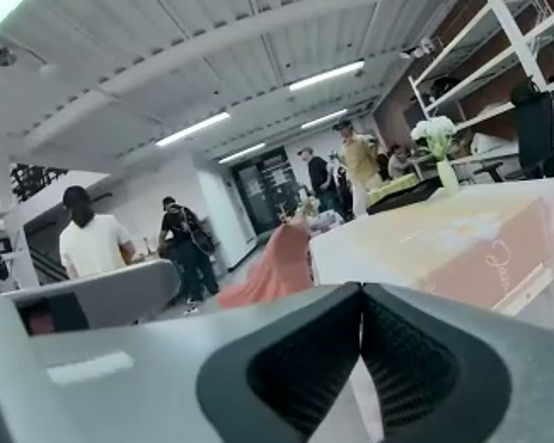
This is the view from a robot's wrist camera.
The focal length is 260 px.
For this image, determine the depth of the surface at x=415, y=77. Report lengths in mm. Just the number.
3451
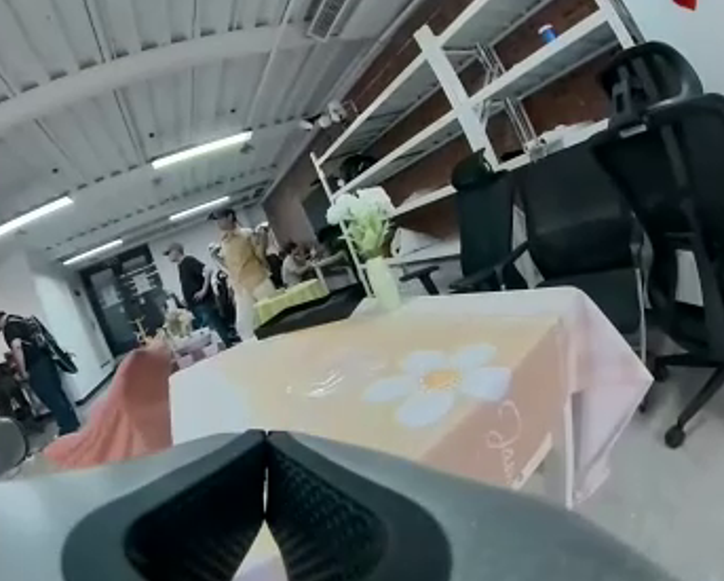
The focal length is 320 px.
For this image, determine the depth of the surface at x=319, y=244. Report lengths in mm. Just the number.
5002
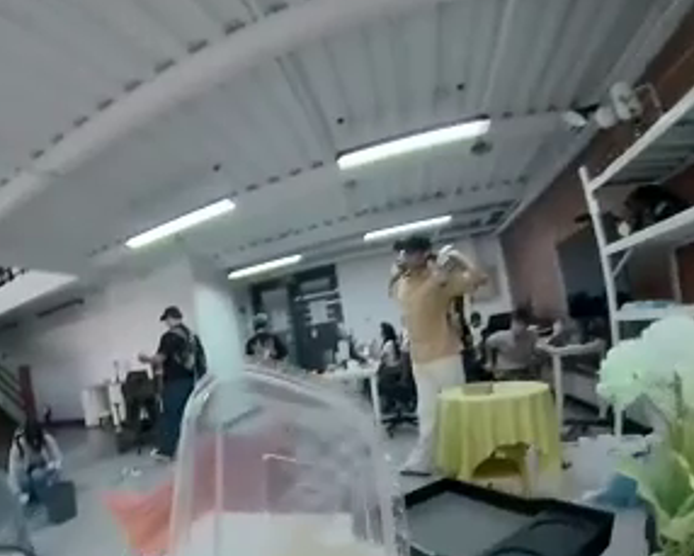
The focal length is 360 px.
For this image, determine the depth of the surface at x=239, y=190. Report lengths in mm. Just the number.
4037
